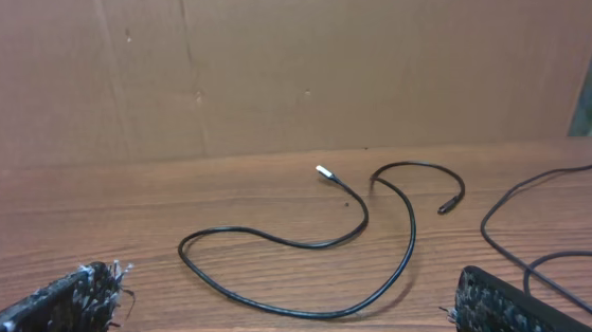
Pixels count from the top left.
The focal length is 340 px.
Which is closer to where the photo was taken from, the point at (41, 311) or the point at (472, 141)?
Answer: The point at (41, 311).
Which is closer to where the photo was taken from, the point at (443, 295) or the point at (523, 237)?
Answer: The point at (443, 295).
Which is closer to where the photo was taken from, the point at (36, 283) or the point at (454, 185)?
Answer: The point at (36, 283).
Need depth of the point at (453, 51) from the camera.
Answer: 561 mm.
